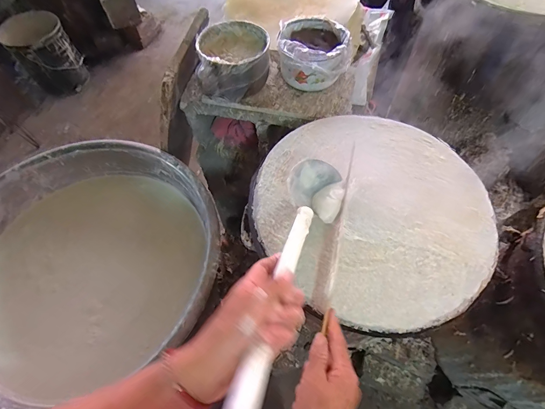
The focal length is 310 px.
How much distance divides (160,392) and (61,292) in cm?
53.7

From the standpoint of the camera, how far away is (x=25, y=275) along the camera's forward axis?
66.9 cm

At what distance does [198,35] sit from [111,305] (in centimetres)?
58.2

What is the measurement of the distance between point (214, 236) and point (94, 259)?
11.53 inches

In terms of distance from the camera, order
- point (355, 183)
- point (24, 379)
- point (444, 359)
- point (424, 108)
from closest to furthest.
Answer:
point (355, 183) → point (24, 379) → point (444, 359) → point (424, 108)

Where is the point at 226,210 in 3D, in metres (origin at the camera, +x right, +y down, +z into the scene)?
(-0.172, 0.022, 1.208)

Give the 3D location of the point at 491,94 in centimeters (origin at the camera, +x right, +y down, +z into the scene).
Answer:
(65.1, -32.5, 90.9)

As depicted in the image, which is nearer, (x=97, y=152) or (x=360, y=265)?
(x=360, y=265)

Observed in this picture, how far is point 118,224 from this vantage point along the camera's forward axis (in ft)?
2.507

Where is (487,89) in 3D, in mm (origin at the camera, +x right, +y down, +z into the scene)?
(630, -338, 898)

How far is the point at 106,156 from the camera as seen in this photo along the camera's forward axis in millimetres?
795

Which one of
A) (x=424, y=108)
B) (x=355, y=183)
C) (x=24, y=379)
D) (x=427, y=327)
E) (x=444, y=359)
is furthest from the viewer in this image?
(x=424, y=108)

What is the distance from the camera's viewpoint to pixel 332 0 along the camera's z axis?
2.915 feet

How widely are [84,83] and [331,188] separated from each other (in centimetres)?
191.8

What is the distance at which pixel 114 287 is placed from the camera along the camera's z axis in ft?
2.230

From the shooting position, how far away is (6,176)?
28.52 inches

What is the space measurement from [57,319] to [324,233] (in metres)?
0.572

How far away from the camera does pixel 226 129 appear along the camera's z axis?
82.2cm

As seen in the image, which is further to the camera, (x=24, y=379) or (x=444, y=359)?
(x=444, y=359)

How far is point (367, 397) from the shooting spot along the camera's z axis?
103.1 cm

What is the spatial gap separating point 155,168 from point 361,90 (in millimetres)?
569

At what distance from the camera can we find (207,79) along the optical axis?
0.614 meters

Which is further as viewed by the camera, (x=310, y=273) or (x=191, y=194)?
(x=191, y=194)
